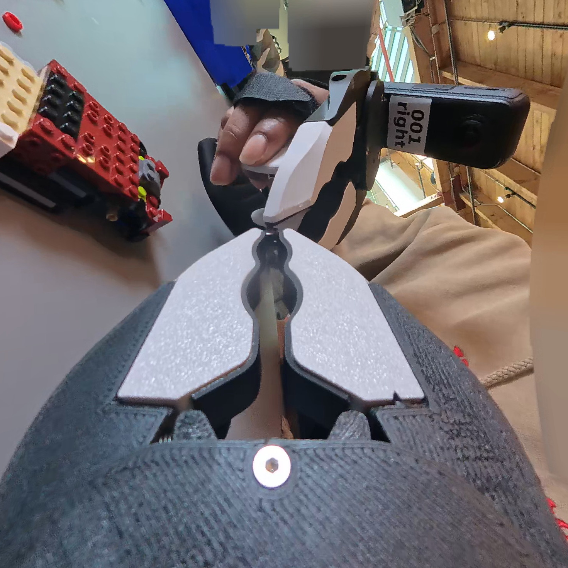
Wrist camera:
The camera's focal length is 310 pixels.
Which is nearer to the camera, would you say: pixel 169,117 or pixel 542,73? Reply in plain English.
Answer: The nearer one is pixel 169,117.
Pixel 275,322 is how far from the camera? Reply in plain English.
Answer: Pixel 275,322 sits about 33.2 centimeters away.
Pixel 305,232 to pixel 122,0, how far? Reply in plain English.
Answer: Looks like 35.0 centimeters.
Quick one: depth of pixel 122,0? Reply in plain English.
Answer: Around 29.2 centimeters.
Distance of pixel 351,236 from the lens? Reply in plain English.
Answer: Around 42.3 centimeters.
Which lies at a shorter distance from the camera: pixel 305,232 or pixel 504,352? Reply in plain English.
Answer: Pixel 305,232, I think.
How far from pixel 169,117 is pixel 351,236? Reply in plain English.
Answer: Looks like 26.4 centimeters.
